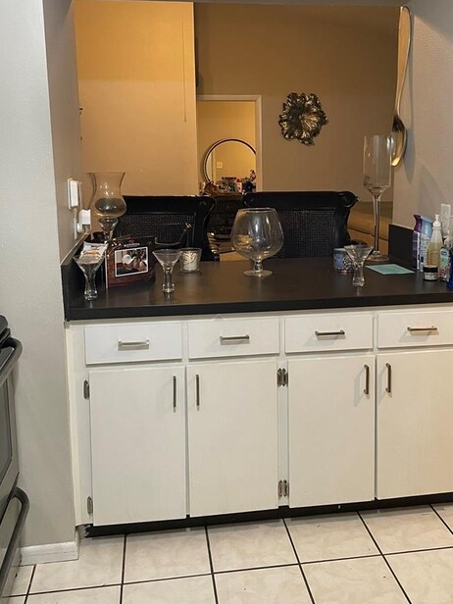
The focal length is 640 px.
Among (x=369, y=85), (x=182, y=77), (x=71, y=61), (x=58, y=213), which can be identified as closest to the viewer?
(x=58, y=213)

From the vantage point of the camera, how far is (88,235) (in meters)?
2.62

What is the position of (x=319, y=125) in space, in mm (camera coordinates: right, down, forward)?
(1029, -1955, 6993)

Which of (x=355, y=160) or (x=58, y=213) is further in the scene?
(x=355, y=160)

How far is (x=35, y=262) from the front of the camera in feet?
6.92

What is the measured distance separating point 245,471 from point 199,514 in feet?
0.74

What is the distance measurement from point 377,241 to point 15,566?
2.03 metres

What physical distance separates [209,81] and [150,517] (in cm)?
535

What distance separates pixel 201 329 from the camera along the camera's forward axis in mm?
2262

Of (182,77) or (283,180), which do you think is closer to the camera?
(182,77)

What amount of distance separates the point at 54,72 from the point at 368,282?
1.39 meters

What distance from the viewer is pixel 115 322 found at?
2228 mm

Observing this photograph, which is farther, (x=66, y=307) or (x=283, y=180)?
(x=283, y=180)

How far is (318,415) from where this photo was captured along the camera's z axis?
237cm

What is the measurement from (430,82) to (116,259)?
5.07ft

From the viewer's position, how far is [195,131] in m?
5.23

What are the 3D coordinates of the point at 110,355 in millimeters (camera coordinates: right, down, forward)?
(-399, 182, 2250)

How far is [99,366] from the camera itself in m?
2.26

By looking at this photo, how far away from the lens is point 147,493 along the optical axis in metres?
2.35

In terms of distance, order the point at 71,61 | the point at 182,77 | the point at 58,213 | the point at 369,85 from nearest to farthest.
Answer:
1. the point at 58,213
2. the point at 71,61
3. the point at 182,77
4. the point at 369,85

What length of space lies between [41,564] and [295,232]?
6.69ft

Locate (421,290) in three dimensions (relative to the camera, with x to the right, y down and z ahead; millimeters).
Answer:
(727, -43, 2379)

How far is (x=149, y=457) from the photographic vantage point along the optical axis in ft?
7.63
